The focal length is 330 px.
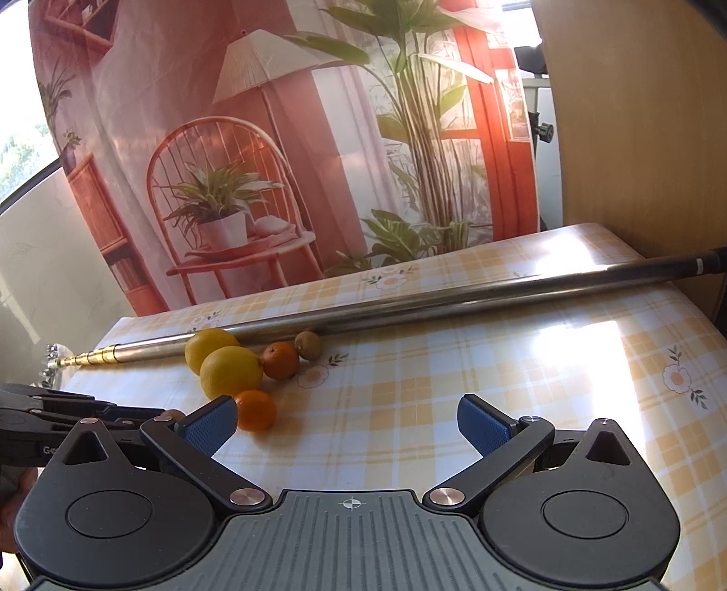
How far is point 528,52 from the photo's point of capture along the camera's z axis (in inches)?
20.63

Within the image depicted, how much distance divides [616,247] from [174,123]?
0.87 meters

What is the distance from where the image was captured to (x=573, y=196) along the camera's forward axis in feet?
1.41

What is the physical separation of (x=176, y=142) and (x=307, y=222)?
380 mm

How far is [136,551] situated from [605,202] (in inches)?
22.98

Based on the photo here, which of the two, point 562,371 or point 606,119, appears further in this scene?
point 606,119

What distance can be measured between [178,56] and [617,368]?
90.3 cm

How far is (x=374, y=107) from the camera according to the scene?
55.7cm

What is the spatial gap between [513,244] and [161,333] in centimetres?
54.8

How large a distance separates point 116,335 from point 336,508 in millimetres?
683

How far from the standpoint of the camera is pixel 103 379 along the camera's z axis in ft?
1.41

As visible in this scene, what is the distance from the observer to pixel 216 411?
11.2 centimetres

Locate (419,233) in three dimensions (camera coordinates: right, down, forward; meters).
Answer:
(0.152, -0.179, 0.700)

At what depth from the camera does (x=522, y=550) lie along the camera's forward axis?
0.04m

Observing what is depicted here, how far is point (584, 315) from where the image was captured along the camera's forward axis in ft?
0.86

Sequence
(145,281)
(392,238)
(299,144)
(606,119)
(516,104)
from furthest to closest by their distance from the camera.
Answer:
(145,281), (392,238), (299,144), (516,104), (606,119)

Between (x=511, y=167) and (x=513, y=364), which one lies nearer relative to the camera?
(x=513, y=364)

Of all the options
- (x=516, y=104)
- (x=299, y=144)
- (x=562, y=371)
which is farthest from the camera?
(x=299, y=144)

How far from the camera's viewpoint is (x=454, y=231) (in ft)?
2.21

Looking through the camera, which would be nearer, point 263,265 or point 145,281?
point 263,265

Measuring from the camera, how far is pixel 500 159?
560 mm

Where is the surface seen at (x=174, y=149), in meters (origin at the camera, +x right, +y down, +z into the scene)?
(-0.410, -0.399, 0.658)

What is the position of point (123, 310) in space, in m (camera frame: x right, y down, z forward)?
(-0.937, -0.033, 1.200)
